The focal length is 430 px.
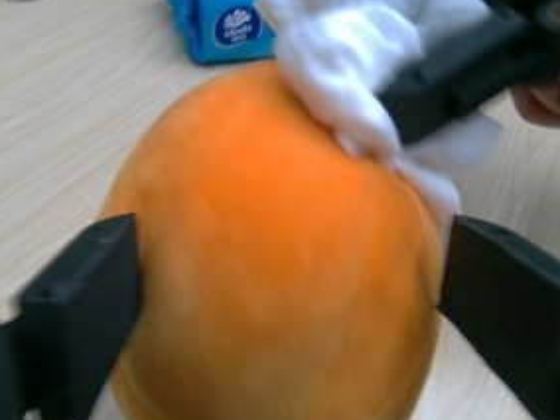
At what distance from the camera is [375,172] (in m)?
0.109

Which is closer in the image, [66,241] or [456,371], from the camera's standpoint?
[456,371]

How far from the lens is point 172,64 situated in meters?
0.327

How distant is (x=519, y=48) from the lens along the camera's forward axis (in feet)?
0.355

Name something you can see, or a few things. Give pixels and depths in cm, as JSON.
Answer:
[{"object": "orange ball", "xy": [271, 271], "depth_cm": 9.4}, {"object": "bunched white tissue", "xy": [348, 54], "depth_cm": 9.9}]

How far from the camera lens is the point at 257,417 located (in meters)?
0.082

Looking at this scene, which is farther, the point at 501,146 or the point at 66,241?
the point at 501,146

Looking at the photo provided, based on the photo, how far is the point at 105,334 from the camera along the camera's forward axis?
0.072 metres

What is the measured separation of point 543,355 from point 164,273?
69 mm

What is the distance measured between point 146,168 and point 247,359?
46 millimetres

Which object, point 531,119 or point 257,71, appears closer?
point 257,71

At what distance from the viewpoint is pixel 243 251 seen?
91mm

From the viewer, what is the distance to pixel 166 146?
9.2cm

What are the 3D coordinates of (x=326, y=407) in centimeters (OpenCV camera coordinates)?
(1.1, 4.5, 9.9)

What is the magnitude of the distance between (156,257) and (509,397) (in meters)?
0.175

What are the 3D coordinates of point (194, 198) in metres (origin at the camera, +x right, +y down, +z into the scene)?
(-0.020, -0.003, 0.096)

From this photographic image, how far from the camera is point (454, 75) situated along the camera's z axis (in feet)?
0.339

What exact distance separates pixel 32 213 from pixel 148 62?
0.520 ft
